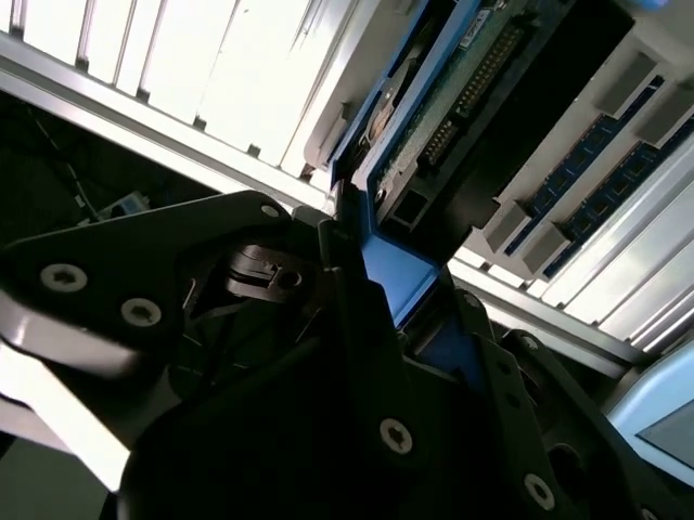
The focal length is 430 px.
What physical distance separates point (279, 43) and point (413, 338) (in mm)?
217

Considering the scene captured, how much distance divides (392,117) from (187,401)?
13.5cm

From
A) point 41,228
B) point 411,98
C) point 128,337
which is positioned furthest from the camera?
point 41,228

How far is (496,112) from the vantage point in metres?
0.106

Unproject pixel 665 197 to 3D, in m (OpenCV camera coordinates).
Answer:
(0.236, -0.044, 0.312)

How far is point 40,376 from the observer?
0.065 m

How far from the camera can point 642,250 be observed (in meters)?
0.335

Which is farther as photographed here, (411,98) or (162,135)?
(162,135)

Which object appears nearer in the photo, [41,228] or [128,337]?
[128,337]

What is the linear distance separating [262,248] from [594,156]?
0.804 feet

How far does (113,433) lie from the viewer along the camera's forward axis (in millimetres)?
60

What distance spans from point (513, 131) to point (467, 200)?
21mm

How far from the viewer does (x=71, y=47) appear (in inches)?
10.56

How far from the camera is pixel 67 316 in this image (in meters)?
0.061

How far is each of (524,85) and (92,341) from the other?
0.105 m

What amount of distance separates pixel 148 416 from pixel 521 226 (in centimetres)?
27.7

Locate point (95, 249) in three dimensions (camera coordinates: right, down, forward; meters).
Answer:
(-0.043, -0.001, 0.074)

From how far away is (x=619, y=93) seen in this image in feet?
0.843

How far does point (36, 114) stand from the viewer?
3.652ft

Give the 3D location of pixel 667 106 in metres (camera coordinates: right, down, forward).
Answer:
(0.199, -0.094, 0.262)

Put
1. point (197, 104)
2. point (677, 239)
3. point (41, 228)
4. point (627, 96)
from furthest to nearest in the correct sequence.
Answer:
point (41, 228), point (677, 239), point (197, 104), point (627, 96)

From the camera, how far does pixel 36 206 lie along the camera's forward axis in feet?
4.068

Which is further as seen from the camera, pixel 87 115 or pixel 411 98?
pixel 87 115
